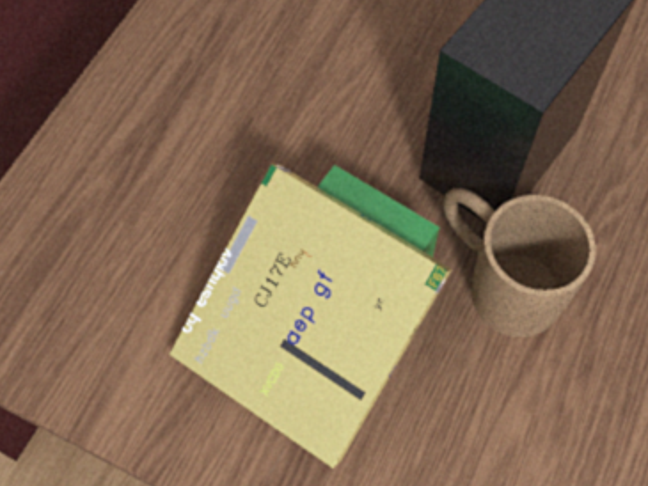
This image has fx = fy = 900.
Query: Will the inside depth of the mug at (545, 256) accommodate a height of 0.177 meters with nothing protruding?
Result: no
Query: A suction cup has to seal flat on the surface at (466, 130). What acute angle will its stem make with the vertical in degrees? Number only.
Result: 90
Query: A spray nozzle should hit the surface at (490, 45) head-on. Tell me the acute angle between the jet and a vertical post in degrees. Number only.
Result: 0
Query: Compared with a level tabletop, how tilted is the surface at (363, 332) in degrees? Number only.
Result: 32
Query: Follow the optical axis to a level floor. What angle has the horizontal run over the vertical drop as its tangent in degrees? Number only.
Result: 24
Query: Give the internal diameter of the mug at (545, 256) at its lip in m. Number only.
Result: 0.065
